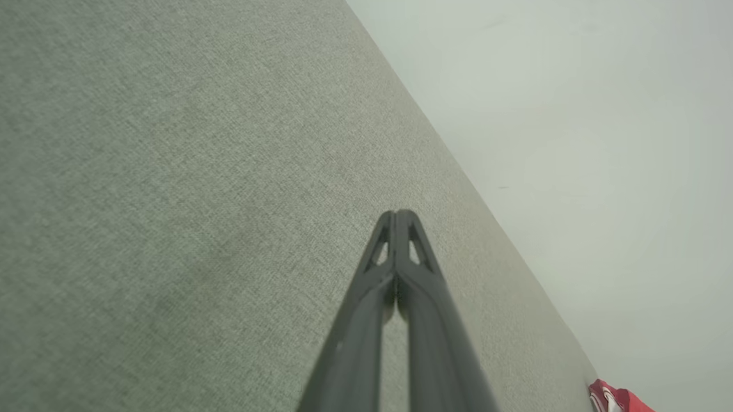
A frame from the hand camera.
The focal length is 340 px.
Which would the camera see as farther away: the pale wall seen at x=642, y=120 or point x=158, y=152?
The pale wall seen at x=642, y=120
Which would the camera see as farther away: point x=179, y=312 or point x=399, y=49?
Point x=399, y=49
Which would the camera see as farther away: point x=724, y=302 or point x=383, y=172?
Point x=724, y=302
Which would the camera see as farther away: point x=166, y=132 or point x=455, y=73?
Point x=455, y=73
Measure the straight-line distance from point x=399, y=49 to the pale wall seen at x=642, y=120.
43.2 cm
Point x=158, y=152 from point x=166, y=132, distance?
1.3 cm
